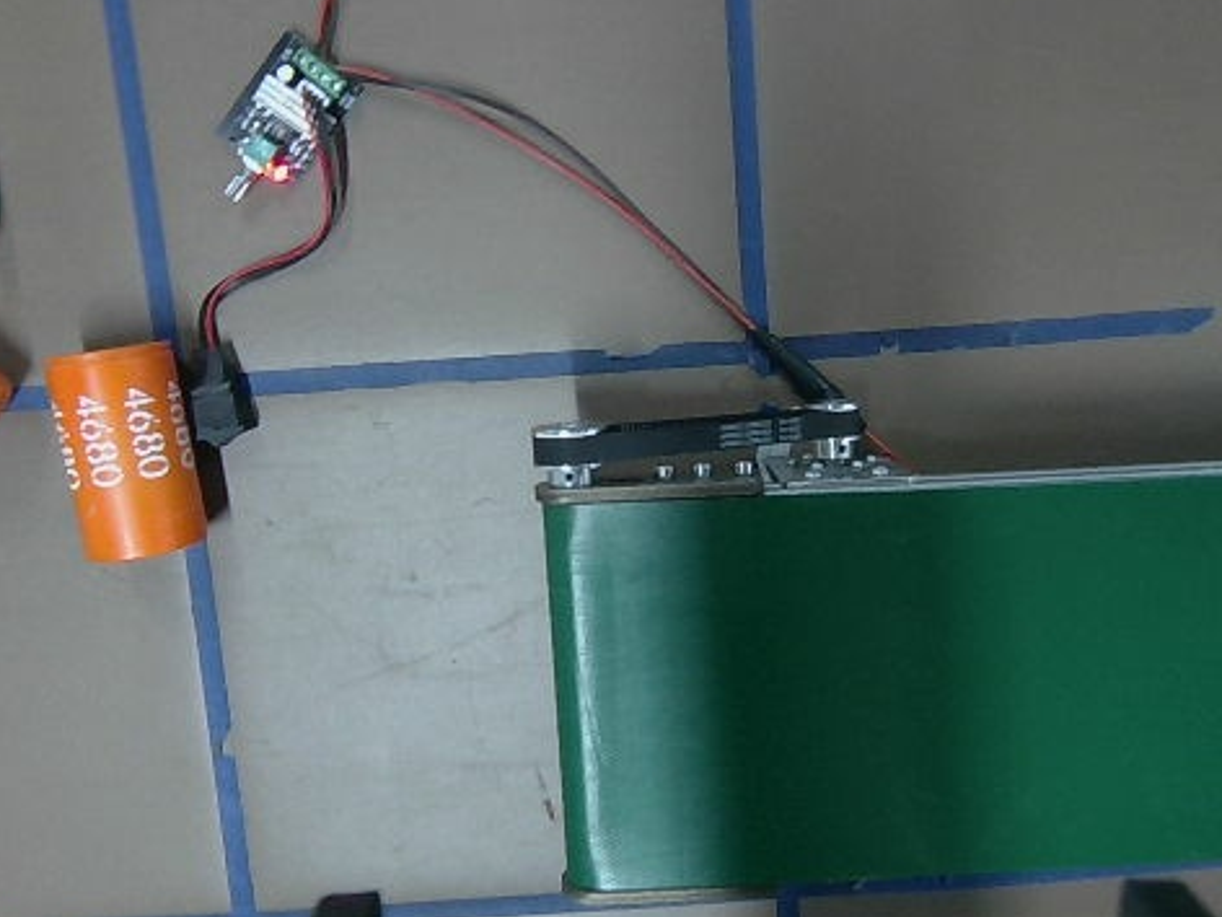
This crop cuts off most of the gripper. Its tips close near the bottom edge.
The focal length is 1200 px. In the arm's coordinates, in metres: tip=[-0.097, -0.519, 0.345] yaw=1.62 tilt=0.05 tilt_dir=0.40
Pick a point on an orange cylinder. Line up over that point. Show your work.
Orange cylinder: pixel (120, 410)
Where the gripper would land: (676, 521)
Error right in the picture: about -0.205 m
Error up in the picture: about 0.042 m
Picture right, in the arm's axes = (cos(yaw), sin(yaw)) = (cos(1.62), sin(1.62)) = (-0.049, 0.999)
Picture up, in the arm's axes = (-sin(yaw), cos(yaw)) = (-0.999, -0.049)
Move = error right * picture right + error up * picture up = -0.205 * (-0.049, 0.999) + 0.042 * (-0.999, -0.049) = (-0.032, -0.207) m
Target = tip + move = (-0.097, -0.519) + (-0.032, -0.207) = (-0.129, -0.726) m
Length of the move = sqrt((-0.032)^2 + (-0.207)^2) = 0.209 m
Lined up before the move (within 0.02 m)? 0.209 >= 0.02, so no
